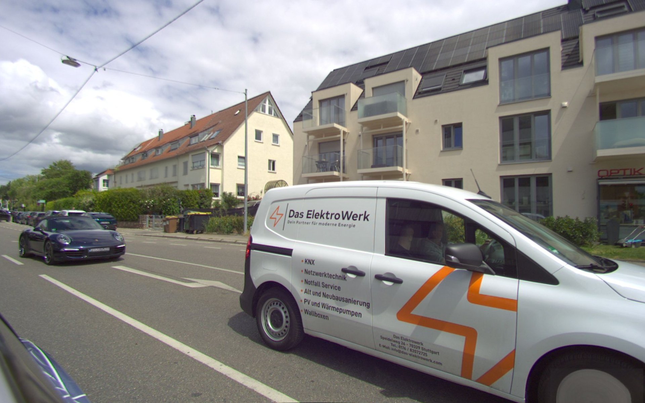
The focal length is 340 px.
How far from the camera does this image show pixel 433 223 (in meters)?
2.66

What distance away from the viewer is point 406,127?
18.4m

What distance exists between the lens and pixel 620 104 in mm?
13507

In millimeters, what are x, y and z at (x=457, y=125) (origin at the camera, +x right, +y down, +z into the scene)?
(7166, -3748, 17187)

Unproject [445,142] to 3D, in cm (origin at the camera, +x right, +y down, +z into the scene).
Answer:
(670, -292, 1753)

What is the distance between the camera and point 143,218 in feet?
85.6

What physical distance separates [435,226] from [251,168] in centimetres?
3312

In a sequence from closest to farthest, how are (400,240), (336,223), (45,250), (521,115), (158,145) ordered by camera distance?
(336,223), (400,240), (45,250), (521,115), (158,145)

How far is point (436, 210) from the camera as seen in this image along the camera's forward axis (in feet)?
8.84

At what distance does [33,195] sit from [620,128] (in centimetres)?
6685

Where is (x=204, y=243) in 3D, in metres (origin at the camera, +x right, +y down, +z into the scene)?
(-5.36, 2.01, 15.85)

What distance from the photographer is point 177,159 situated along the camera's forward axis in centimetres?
3933

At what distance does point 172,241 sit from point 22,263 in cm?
758

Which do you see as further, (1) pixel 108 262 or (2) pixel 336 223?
(1) pixel 108 262

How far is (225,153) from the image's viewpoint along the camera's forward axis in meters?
32.5

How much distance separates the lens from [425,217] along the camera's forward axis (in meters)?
2.72

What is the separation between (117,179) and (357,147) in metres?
49.3

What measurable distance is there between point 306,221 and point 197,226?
748 inches

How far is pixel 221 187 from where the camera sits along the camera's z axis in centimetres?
3247

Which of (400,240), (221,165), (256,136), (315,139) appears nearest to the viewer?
(400,240)

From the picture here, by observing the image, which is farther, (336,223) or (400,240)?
(400,240)

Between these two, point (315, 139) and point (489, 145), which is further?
point (315, 139)

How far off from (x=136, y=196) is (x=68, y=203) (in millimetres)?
23126
